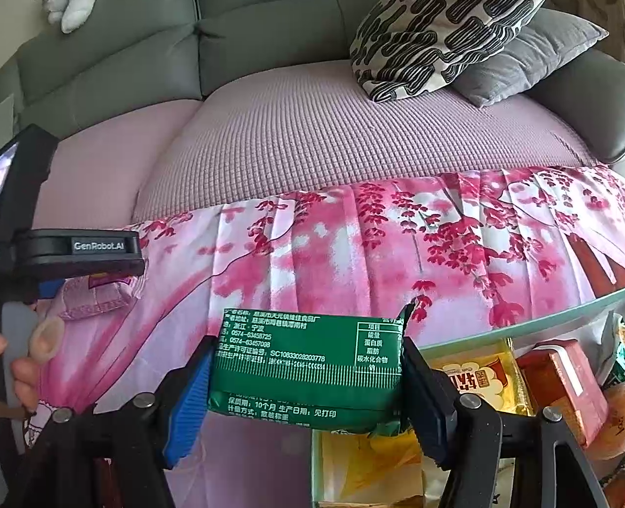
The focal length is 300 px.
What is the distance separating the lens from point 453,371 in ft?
0.38

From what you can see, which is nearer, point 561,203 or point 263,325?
point 263,325

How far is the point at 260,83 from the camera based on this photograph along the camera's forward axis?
57.1 centimetres

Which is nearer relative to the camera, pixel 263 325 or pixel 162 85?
pixel 263 325

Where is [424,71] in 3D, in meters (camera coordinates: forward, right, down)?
(0.357, 0.163, -0.263)

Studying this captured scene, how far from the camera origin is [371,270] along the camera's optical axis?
212 millimetres

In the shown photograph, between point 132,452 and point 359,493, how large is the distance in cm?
9.8

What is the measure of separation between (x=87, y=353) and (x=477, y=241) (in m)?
0.33

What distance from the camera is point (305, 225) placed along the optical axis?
254 mm

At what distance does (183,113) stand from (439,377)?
30.21 inches

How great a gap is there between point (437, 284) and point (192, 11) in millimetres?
966

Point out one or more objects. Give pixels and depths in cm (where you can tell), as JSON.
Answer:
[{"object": "grey cushion", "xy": [530, 60]}, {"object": "green snack packet", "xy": [306, 371], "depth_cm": 9.5}, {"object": "pale green organizer box", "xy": [544, 321], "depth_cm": 14.0}, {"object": "grey sofa", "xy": [274, 21], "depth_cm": 61.9}, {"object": "red box", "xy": [564, 381]}, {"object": "patterned cushion", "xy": [451, 21], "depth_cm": 30.0}]

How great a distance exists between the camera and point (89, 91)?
0.63 meters

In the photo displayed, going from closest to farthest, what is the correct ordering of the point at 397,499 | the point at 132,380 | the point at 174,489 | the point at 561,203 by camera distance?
the point at 397,499
the point at 174,489
the point at 132,380
the point at 561,203

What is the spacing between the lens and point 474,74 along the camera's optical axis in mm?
356

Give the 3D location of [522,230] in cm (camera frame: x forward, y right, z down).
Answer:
(22.0, 18.5, -2.1)

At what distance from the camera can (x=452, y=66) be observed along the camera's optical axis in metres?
0.34

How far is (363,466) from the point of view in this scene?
0.11 meters
